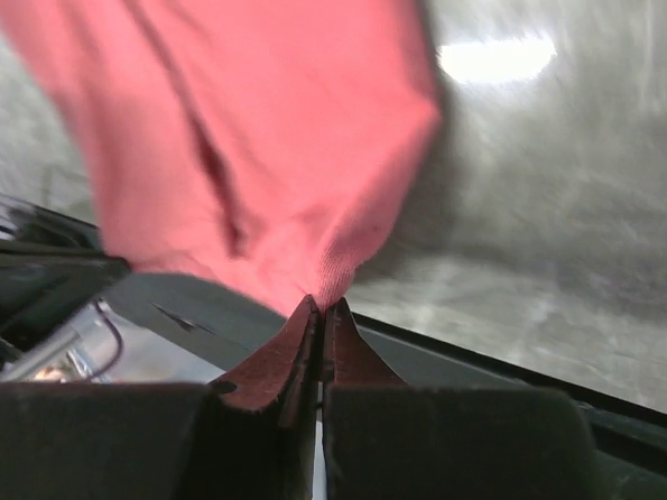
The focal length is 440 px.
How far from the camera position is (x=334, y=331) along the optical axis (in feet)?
0.346

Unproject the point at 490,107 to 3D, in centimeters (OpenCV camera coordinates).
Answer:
(4.1, -3.8, 11.5)

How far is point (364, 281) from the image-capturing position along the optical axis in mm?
193

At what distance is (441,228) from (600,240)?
0.158 ft

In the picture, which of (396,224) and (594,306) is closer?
(594,306)

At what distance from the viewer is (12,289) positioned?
0.265 meters

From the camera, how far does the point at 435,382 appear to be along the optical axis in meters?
0.204

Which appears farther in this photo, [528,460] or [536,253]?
[536,253]

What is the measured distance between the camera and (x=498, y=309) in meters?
0.155

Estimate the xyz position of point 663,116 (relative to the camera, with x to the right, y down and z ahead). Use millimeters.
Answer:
(71, -29, 93)

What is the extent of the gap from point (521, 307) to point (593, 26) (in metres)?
0.088

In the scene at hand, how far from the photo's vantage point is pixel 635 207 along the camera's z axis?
0.107m

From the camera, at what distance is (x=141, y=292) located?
0.396 meters

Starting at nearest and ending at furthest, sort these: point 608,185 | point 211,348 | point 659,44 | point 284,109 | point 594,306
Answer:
point 659,44
point 608,185
point 594,306
point 284,109
point 211,348

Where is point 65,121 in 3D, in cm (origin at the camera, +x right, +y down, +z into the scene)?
(-15.5, -7.4, 25.4)

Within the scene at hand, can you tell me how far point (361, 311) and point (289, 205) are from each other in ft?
0.202

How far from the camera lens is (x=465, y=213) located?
13.9cm

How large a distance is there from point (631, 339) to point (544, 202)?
2.01 inches

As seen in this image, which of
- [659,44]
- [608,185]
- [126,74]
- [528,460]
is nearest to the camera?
[528,460]

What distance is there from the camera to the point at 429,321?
0.596ft

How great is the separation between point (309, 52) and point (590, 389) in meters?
0.147

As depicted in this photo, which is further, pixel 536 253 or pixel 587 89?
pixel 536 253

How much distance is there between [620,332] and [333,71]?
0.118 meters
